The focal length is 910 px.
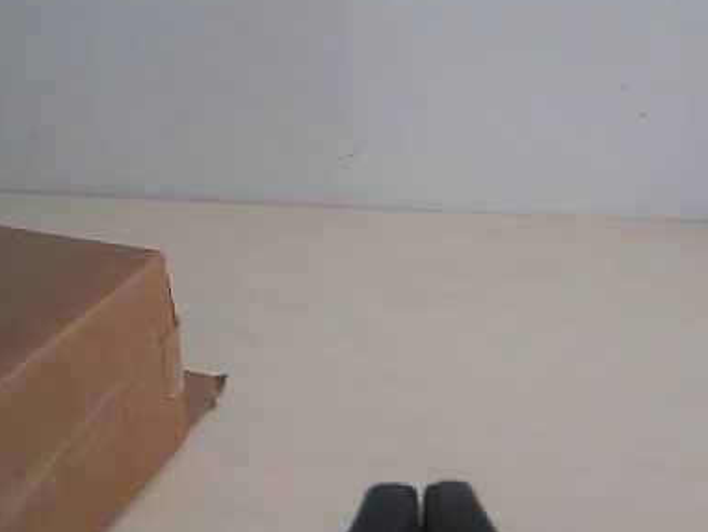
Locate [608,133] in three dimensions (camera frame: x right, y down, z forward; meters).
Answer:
(0.186, -0.097, 0.663)

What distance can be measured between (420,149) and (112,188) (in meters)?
0.25

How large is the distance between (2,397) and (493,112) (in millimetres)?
439

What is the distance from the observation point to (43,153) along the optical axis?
0.74 meters

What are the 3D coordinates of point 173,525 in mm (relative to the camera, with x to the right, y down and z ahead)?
(-79, 114, 407)

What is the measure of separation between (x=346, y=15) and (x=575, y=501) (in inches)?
15.20

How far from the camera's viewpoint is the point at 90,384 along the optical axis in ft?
1.22

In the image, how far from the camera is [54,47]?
696 millimetres

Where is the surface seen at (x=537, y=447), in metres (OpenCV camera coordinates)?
(0.091, 0.090, 0.446)

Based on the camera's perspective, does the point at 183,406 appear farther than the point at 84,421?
Yes

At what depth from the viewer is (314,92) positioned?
26.84 inches

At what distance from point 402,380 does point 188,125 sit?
309mm

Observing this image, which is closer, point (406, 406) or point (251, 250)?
point (406, 406)

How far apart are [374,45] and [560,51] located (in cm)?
13.1

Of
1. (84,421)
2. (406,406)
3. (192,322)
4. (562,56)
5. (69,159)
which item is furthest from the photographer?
(69,159)

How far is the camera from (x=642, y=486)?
0.42m

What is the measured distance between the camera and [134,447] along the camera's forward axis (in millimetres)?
411

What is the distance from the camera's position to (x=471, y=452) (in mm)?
443

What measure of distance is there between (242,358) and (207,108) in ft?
0.81

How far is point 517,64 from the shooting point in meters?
0.65

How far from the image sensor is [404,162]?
0.70 m

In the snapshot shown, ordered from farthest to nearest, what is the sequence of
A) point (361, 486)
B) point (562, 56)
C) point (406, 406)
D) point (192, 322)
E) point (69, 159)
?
point (69, 159)
point (562, 56)
point (192, 322)
point (406, 406)
point (361, 486)

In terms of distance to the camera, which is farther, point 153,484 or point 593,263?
point 593,263
